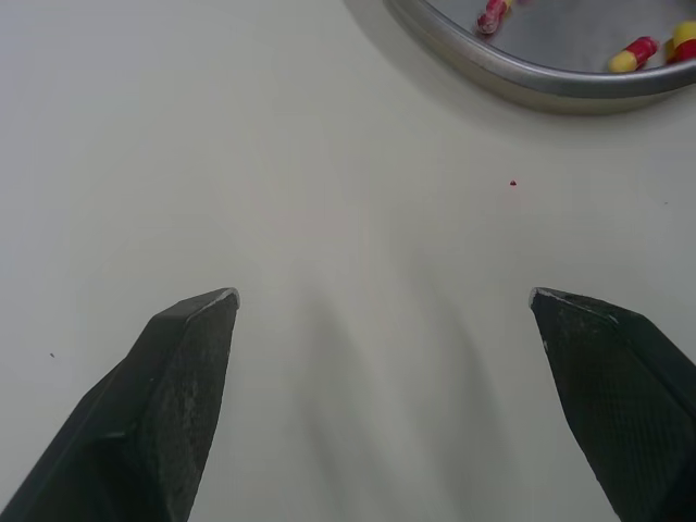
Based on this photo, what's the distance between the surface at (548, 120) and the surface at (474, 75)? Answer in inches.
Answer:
about 1.3 in
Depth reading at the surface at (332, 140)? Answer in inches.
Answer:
about 6.5 in
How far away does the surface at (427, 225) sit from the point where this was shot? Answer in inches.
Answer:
about 5.9 in
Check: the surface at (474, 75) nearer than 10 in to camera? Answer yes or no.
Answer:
yes
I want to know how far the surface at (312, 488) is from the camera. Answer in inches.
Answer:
about 5.2 in
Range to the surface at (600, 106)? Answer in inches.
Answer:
about 5.5 in
